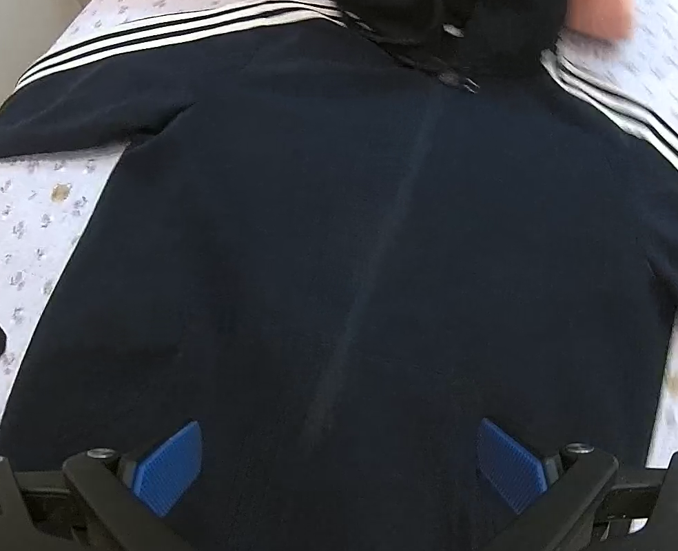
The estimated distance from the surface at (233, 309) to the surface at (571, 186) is 0.30 m.
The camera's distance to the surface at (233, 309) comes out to 0.38 m.
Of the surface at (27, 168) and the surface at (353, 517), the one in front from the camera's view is the surface at (353, 517).
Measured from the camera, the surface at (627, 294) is 0.36 m away.
